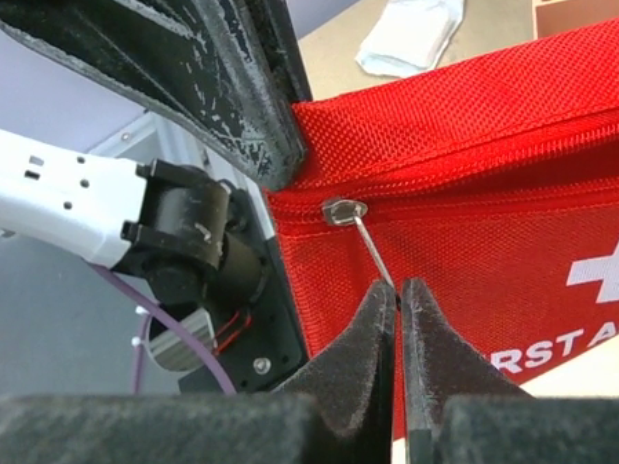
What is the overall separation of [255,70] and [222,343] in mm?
426

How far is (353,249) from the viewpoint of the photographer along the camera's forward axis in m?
0.148

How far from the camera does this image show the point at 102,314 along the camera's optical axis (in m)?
0.621

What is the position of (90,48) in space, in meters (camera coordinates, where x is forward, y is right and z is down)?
(0.147, -0.050, -0.042)

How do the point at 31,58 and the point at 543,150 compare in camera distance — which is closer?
the point at 543,150

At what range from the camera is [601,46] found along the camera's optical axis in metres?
0.133

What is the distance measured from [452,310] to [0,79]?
635mm

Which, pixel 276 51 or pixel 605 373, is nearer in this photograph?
pixel 276 51

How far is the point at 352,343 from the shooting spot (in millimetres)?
100

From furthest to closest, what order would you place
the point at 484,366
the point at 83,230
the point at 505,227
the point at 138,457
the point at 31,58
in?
1. the point at 31,58
2. the point at 83,230
3. the point at 505,227
4. the point at 484,366
5. the point at 138,457

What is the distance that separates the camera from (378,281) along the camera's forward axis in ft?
0.458

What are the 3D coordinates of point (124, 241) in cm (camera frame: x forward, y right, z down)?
(41.7, -11.9, 0.6)

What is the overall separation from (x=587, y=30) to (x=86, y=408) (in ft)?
0.451

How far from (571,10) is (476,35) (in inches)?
5.67

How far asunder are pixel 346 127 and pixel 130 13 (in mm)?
53

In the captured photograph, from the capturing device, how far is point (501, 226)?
14.9 cm

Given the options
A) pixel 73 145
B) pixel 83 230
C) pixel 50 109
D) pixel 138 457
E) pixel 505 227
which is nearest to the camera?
pixel 138 457

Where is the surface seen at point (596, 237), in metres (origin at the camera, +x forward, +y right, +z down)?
(0.155, 0.079, 0.002)

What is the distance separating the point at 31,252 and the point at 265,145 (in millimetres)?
664

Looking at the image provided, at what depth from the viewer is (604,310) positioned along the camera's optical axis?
0.177 meters

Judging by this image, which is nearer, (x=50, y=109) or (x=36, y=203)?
(x=36, y=203)

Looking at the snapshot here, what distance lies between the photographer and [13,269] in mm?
726

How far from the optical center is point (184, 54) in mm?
132
